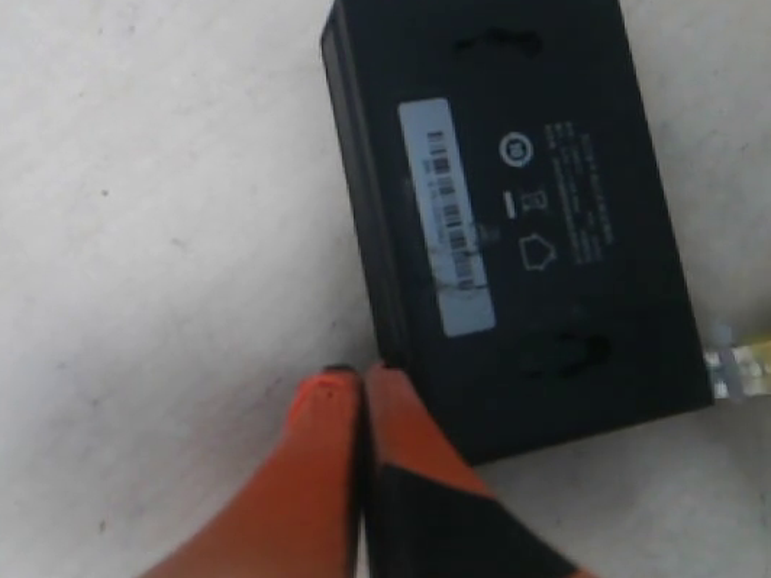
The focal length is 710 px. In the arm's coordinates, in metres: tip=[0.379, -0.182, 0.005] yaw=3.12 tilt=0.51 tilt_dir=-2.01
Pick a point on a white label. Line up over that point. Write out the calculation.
White label: at (449, 229)
Where the gripper would land: (345, 403)
Gap right in the picture ≈ 0.012 m
Gap up in the picture ≈ 0.031 m
Picture right, in the arm's axes = (cos(yaw), sin(yaw)) = (cos(3.12), sin(3.12)) = (-1.000, 0.022)
Picture up, in the arm's axes = (-sin(yaw), cos(yaw)) = (-0.022, -1.000)
Move = gap right · picture right + gap up · picture up = 0.012 · (-1.000, 0.022) + 0.031 · (-0.022, -1.000) = (-0.013, -0.031) m
New position = tip + move = (0.379, -0.182) + (-0.013, -0.031) = (0.366, -0.213) m
Length of the move = √((-0.013)² + (-0.031)²) = 0.034 m
Lined up before the move (within 0.02 m)? 0.034 ≥ 0.02, so no
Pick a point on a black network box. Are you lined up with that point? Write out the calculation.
Black network box: at (523, 273)
Where the gripper would land: (345, 403)
Gap right in the picture ≈ 0.025 m
Gap up in the picture ≈ 0.025 m
Picture right, in the arm's axes = (cos(yaw), sin(yaw)) = (cos(3.12), sin(3.12)) = (-1.000, 0.022)
Picture up, in the arm's axes = (-sin(yaw), cos(yaw)) = (-0.022, -1.000)
Move = gap right · picture right + gap up · picture up = 0.025 · (-1.000, 0.022) + 0.025 · (-0.022, -1.000) = (-0.026, -0.024) m
New position = tip + move = (0.379, -0.182) + (-0.026, -0.024) = (0.353, -0.206) m
Length of the move = √((-0.026)² + (-0.024)²) = 0.035 m
Lined up (within 0.02 m)? 0.035 ≥ 0.02, so no
